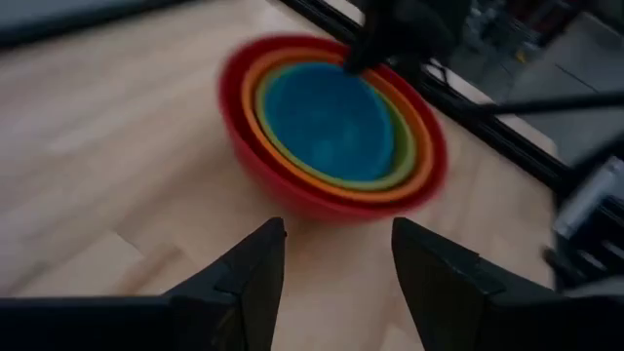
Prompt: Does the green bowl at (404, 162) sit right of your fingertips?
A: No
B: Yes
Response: B

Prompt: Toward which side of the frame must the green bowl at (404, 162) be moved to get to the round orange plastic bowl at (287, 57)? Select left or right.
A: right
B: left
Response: B

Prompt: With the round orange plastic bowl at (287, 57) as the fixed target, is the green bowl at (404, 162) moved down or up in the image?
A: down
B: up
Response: B

